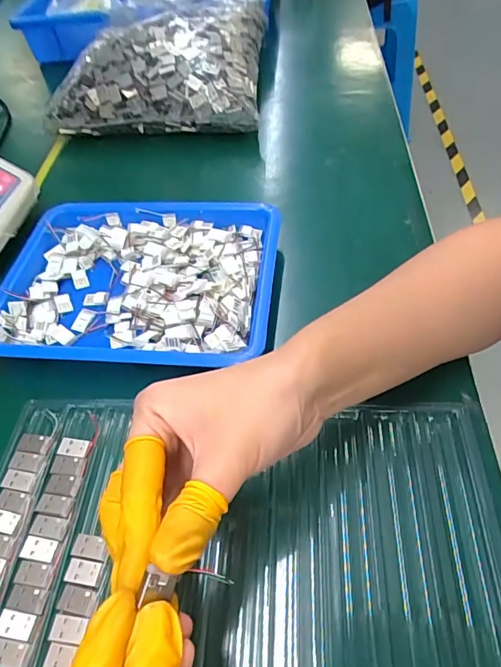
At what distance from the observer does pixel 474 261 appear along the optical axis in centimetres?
29.3

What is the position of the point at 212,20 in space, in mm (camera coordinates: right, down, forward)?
(-43, -346, 525)

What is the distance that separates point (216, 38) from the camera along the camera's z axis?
1.656 ft

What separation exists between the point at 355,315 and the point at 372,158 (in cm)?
29.8

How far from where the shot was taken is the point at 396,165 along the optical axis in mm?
476

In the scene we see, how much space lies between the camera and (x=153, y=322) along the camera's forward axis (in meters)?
0.357

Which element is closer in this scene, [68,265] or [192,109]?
[68,265]

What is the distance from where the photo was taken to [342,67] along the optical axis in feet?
2.012

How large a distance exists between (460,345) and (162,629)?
235 millimetres

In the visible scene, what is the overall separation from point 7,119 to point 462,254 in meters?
0.607

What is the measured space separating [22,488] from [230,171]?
39.7cm

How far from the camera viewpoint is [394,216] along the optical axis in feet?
1.380

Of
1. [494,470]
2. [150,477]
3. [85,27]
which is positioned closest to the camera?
[150,477]

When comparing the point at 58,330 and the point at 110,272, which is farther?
the point at 110,272

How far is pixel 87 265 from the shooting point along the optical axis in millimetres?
405

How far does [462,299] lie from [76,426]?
0.258 m

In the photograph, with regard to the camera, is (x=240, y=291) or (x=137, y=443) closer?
(x=137, y=443)

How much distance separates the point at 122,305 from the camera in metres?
0.372

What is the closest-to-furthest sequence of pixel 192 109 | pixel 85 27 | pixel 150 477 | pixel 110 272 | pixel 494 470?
pixel 150 477, pixel 494 470, pixel 110 272, pixel 192 109, pixel 85 27

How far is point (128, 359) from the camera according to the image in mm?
320

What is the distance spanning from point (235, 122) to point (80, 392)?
33.3 centimetres

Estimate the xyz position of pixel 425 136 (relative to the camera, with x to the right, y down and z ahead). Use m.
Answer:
(0.676, -0.763, 1.831)

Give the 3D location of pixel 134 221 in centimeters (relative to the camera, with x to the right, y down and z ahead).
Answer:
(-10.3, -10.0, 42.3)
